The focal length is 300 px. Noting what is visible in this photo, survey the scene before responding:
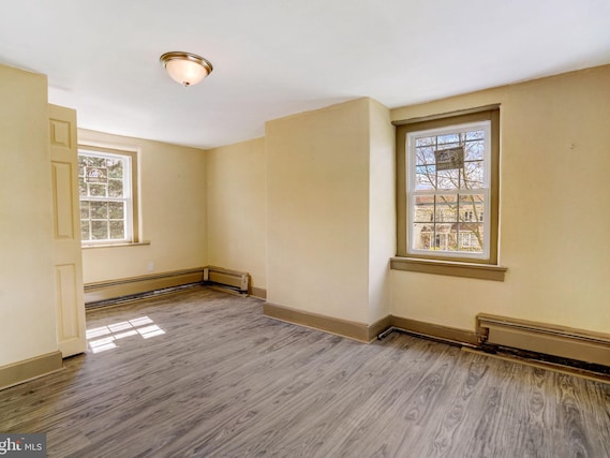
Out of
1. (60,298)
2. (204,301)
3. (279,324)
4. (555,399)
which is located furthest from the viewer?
(204,301)

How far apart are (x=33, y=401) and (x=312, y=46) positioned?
3.13 meters

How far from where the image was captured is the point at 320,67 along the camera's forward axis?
2.41 meters

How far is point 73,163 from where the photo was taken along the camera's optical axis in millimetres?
2866

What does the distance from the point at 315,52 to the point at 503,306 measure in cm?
272

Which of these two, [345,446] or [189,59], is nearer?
[345,446]

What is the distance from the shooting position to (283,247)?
3789 millimetres

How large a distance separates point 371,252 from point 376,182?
2.38 ft

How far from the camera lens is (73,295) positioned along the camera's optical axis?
286 cm

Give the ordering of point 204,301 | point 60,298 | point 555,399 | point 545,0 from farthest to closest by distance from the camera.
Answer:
point 204,301 > point 60,298 > point 555,399 > point 545,0

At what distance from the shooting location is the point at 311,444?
1710 mm

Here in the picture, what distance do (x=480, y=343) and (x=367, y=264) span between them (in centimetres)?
128

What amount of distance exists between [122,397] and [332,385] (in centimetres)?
151

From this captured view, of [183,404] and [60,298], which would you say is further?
[60,298]

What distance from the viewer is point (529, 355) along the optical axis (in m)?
2.59

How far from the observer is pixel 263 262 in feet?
15.6

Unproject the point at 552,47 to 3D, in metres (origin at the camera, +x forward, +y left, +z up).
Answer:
(2.07, -1.75, 1.28)

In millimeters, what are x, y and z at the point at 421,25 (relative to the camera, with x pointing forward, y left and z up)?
(1857, -729, 1265)

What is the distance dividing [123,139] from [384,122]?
383 centimetres

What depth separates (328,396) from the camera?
2.17 m

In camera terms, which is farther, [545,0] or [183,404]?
[183,404]

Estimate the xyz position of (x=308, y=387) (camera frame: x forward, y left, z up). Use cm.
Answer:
(228, -3, -119)

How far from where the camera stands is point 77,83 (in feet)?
9.08
